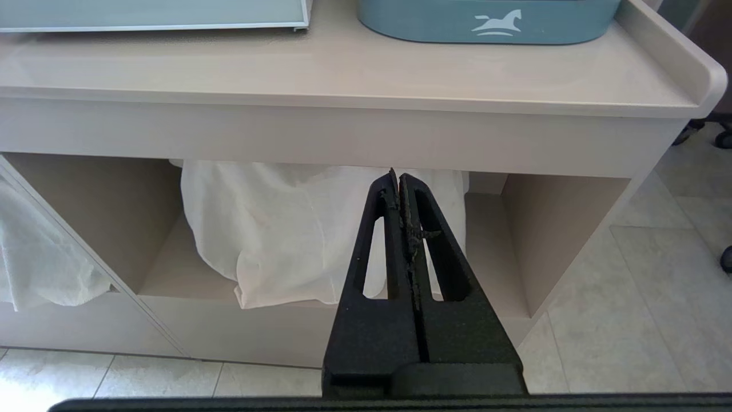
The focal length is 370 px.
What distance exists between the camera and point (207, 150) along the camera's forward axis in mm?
451

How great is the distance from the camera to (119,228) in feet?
2.347

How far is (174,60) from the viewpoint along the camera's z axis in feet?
1.407

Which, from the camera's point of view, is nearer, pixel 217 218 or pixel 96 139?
pixel 96 139

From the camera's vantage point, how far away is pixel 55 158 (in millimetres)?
572

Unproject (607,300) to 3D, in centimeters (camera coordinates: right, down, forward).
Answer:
(76.7, 30.1, 119.2)

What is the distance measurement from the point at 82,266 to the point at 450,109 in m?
0.812

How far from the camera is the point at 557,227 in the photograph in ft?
2.123

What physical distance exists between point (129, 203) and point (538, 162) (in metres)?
0.738

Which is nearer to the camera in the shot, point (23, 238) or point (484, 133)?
point (484, 133)

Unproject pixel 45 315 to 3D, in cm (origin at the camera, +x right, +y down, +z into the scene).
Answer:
(-76.8, 26.2, 89.1)

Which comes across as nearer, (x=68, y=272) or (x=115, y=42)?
(x=115, y=42)

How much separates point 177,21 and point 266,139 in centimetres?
18.1

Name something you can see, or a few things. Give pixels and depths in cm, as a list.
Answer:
- counter (343, 63): 42.3 cm

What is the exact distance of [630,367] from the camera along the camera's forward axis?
106.6 cm

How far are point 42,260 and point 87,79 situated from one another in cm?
57.3

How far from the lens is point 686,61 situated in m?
0.380

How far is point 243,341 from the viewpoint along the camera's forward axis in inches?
36.51
